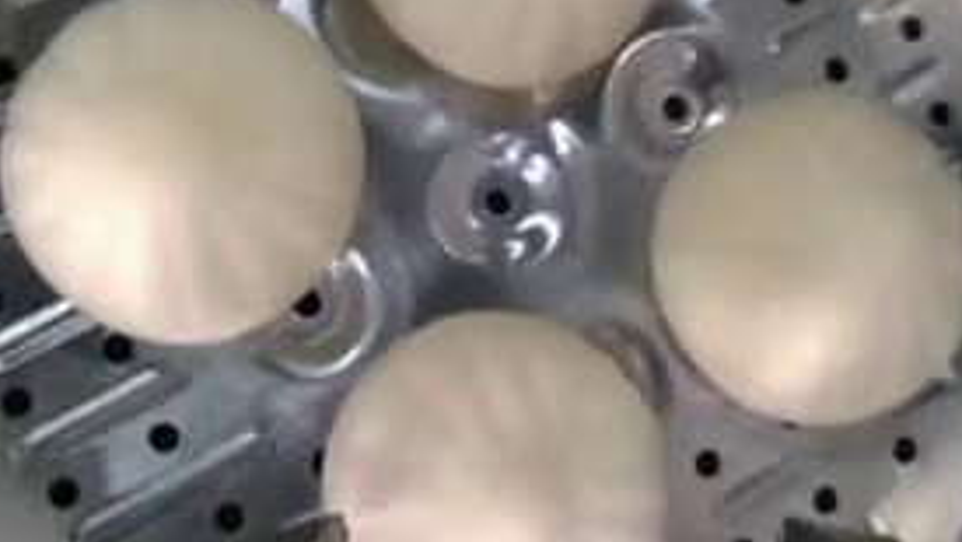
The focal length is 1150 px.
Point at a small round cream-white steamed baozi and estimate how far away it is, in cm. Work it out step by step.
Location: (187, 155)
Endpoints: (56, 37), (306, 287)
Size in the image = √((306 - 56)² + (287 - 37)²) = 354 px
Physical size ≈ 7.1 cm
Distance = focal length · physical size / size in the image = 1150 · 7.1 / 354 = 23.1 cm
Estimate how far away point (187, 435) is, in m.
0.26
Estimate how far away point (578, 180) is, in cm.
28.0
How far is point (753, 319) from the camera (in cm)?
25.1
